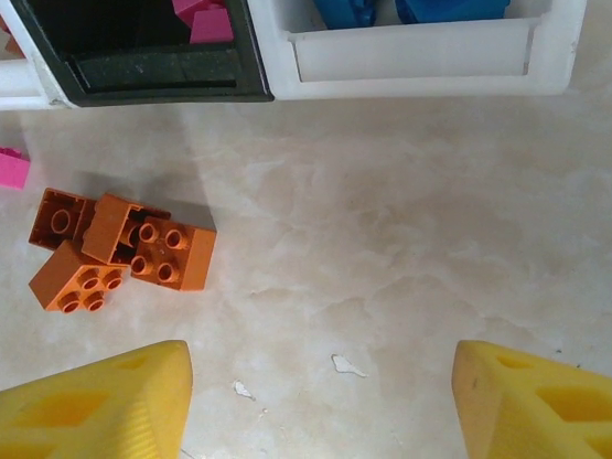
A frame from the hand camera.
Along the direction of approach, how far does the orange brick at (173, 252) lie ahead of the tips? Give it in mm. 110 millimetres
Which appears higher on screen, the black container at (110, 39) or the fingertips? The black container at (110, 39)
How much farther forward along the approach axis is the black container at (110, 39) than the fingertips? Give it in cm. 19.3 centimetres
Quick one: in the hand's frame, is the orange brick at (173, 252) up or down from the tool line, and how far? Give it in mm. Down: 42 millimetres
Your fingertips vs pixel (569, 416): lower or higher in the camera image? Higher
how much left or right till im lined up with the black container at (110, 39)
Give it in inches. Left: 4.7 inches
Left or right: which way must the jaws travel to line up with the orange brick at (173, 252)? Left
